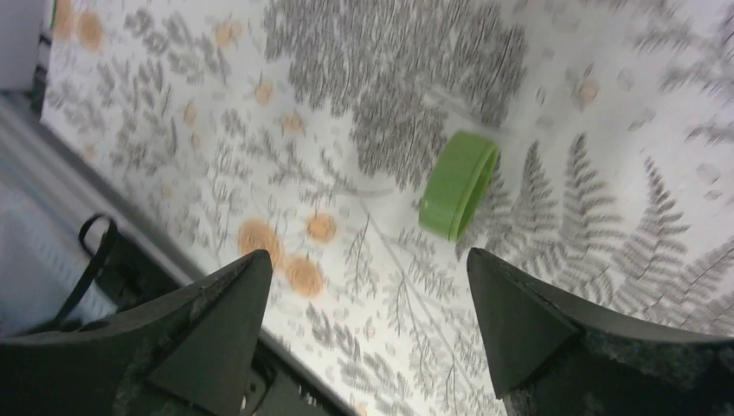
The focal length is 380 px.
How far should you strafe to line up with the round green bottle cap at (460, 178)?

Relative to the jaws, the side-to-side position of the round green bottle cap at (460, 178) is 40 mm to the right.

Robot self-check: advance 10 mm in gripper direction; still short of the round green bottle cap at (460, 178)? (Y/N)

Y

